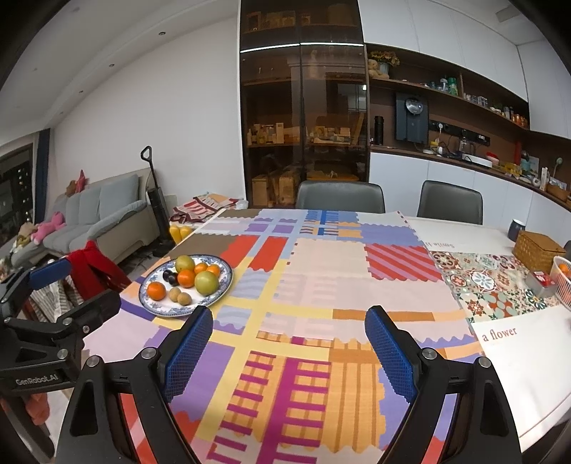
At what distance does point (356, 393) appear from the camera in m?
0.23

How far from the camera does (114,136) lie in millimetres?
1744

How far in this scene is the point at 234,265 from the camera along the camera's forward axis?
0.51 m

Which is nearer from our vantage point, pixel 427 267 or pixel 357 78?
pixel 427 267

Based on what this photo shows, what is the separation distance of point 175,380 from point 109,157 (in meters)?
3.05

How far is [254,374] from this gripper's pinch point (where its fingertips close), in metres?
0.20

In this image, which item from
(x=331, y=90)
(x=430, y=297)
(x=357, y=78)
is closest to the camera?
(x=430, y=297)

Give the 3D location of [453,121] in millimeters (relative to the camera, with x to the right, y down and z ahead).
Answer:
(1327, -1005, 1193)

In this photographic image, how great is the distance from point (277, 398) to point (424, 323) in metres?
0.27

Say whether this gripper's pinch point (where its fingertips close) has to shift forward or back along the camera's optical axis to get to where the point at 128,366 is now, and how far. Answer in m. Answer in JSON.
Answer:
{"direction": "back", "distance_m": 0.072}

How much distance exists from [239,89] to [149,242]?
175.0cm

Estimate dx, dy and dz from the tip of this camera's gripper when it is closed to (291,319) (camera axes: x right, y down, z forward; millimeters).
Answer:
(3, 86, 223)

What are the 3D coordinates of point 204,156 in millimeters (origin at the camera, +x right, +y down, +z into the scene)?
(-748, -791, 1740)

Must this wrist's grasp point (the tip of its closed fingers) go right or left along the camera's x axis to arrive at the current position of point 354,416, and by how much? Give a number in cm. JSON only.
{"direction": "right", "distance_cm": 7.6}

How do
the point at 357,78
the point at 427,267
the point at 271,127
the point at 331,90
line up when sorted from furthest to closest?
1. the point at 271,127
2. the point at 331,90
3. the point at 357,78
4. the point at 427,267

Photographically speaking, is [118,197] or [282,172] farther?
[118,197]

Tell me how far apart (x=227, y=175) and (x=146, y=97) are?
4.375 ft

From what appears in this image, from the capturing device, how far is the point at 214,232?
2.237 ft

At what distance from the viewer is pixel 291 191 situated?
1553mm

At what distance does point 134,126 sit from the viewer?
1.67 metres

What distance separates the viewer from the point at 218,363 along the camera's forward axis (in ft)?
0.90

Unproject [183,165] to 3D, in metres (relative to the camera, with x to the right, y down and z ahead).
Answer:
(-0.994, -0.755, 1.803)

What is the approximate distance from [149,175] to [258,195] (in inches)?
48.12

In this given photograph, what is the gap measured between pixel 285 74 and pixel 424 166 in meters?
1.06

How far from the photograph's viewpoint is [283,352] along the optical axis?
293 mm

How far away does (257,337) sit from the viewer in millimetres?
319

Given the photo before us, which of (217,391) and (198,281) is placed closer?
(217,391)
